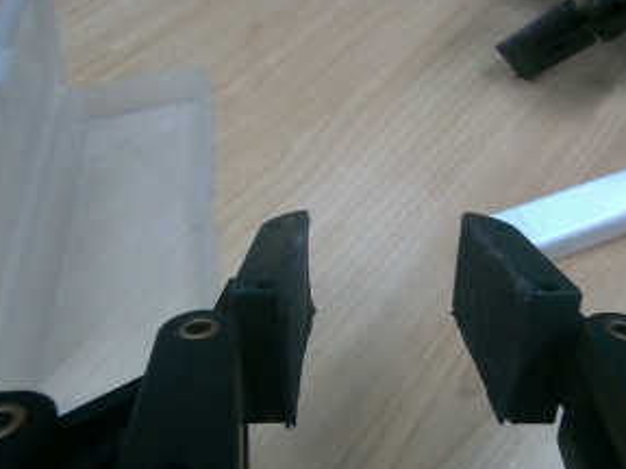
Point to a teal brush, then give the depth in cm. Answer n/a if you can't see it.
n/a
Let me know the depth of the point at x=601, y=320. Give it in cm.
7.1 cm
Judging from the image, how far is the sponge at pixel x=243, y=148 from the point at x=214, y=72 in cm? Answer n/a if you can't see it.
n/a
